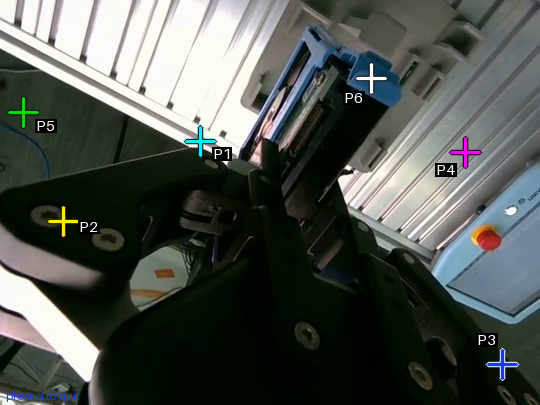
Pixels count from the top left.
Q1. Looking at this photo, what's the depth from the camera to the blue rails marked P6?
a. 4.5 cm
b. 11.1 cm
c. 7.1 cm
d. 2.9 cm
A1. b.

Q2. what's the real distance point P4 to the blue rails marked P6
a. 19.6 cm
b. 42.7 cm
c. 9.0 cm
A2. b.

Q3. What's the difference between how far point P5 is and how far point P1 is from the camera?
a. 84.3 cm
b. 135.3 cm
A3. a.

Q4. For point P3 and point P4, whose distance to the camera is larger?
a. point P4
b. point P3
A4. a.

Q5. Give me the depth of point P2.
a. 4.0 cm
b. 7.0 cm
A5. b.

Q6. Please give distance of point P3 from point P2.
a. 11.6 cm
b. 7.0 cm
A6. a.

